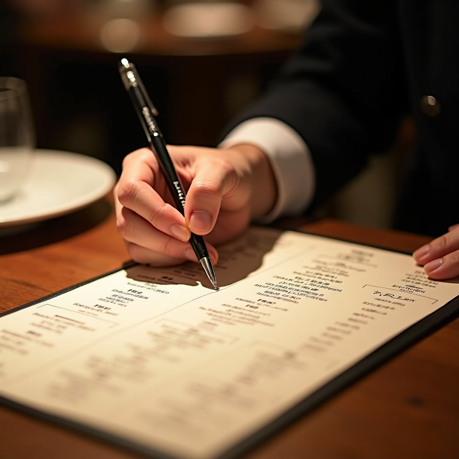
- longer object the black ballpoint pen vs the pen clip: the black ballpoint pen
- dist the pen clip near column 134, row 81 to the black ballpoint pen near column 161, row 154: 5.0cm
